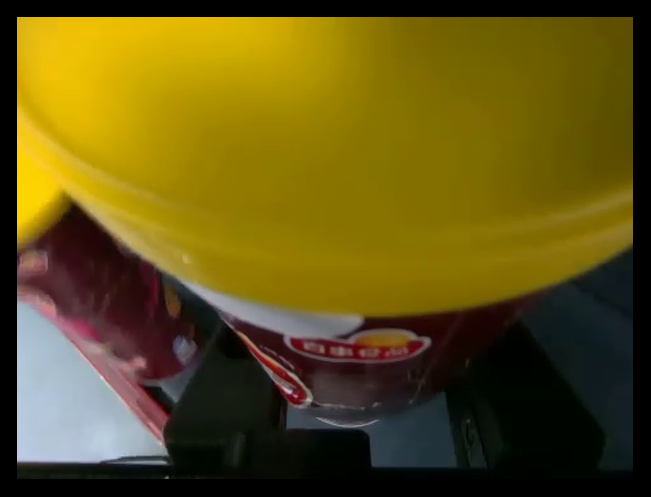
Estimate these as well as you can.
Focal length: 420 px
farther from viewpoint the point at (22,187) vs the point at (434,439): the point at (434,439)
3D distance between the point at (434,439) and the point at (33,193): 11.0 inches
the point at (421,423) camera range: 11.9 inches
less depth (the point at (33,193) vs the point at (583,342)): the point at (33,193)
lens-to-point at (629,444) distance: 11.7 inches
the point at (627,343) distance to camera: 13.2 inches
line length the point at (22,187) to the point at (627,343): 15.8 inches
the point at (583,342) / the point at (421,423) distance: 5.8 inches
